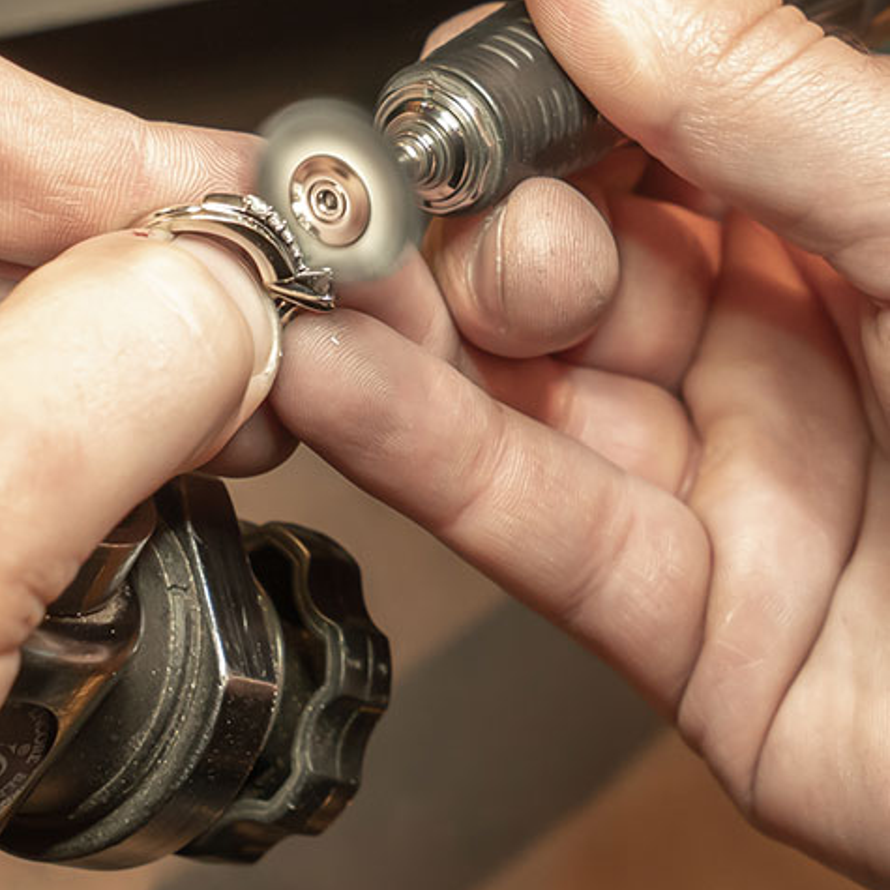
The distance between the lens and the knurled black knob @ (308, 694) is 26 cm.
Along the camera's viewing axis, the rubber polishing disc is 24 cm out.
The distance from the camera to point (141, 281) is 22 cm.
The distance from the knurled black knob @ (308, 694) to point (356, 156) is 6 cm.
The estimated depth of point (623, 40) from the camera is 26 cm.
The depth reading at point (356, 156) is 23 cm.
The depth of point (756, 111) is 26 cm.
